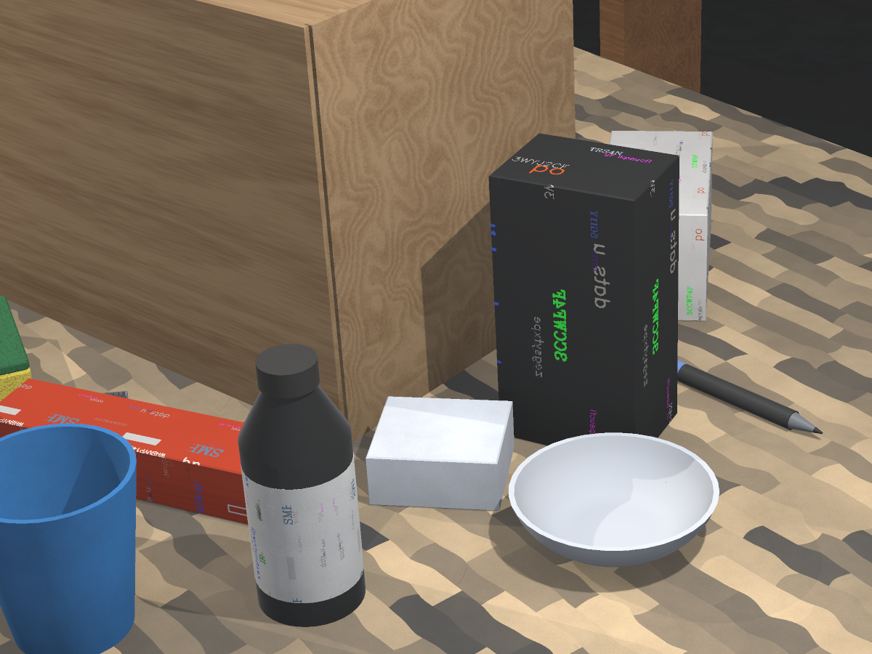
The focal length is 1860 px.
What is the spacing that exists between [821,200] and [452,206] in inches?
14.14

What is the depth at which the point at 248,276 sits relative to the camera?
1.078m

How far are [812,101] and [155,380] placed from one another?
2.912 meters

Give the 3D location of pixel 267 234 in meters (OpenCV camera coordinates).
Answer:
(-0.095, -0.052, 1.050)

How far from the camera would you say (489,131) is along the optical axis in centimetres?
110.3

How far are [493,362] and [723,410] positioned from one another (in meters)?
0.151

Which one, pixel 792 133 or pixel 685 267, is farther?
pixel 792 133

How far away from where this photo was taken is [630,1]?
2.716 metres

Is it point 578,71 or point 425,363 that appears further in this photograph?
point 578,71

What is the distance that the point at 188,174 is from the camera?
107.6 cm

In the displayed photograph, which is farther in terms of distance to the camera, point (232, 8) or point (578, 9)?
point (578, 9)

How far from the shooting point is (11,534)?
871 mm

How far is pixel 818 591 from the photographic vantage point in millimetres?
938

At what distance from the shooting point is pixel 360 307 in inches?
41.56

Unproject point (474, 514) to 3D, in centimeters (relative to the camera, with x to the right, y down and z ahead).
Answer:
(2.1, 10.3, 101.4)

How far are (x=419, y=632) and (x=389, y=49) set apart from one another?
0.316m

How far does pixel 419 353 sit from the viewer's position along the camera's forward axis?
3.647ft
